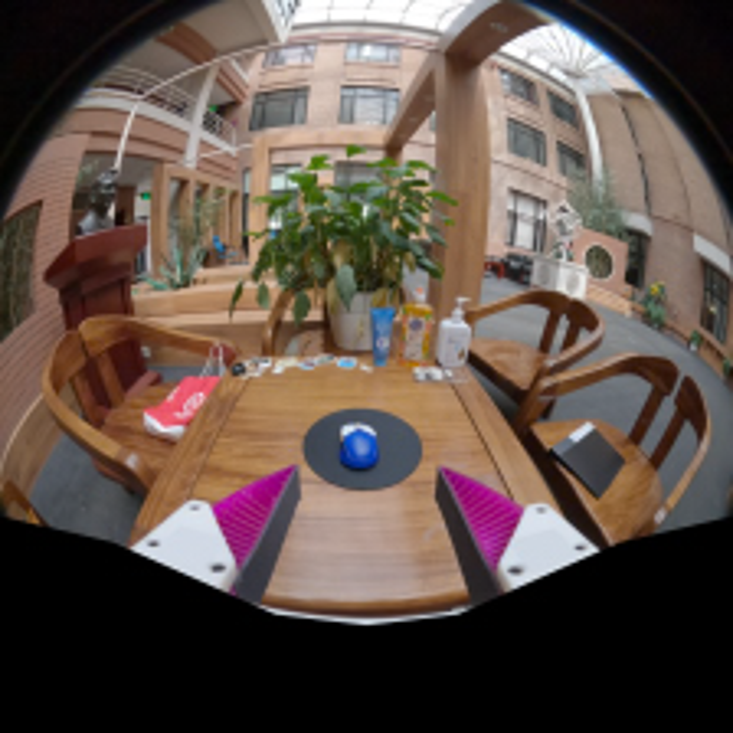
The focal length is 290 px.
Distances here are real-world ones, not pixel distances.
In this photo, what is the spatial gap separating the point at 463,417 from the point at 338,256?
770 millimetres

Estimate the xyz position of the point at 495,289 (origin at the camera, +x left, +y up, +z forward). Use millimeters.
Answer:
(-2421, 1430, 4880)

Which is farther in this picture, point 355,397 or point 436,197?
point 436,197

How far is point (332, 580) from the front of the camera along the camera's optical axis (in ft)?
0.893

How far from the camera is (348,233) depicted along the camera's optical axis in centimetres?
106.8

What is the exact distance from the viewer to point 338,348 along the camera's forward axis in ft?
4.248

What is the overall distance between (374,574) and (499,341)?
57.09 inches

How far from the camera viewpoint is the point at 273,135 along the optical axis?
3449mm

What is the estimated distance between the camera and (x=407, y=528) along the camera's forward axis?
13.74 inches

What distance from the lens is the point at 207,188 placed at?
5.236m

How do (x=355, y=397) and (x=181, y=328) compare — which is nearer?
(x=355, y=397)

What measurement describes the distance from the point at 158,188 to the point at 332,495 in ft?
20.412

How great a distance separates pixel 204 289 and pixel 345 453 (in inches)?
91.60

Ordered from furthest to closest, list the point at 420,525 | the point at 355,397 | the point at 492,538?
the point at 355,397, the point at 420,525, the point at 492,538

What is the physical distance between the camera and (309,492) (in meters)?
0.400

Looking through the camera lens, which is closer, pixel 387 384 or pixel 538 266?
pixel 387 384

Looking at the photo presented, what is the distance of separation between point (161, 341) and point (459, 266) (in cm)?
170.5

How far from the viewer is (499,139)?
205.62 inches

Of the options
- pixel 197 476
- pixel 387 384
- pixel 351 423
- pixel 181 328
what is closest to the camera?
pixel 197 476

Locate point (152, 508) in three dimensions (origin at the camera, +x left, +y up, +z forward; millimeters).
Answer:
(341, -227, 307)

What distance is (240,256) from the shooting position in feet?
21.675

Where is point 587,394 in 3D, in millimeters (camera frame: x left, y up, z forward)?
(-1780, -232, 1789)

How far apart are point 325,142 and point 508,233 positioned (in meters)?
5.429
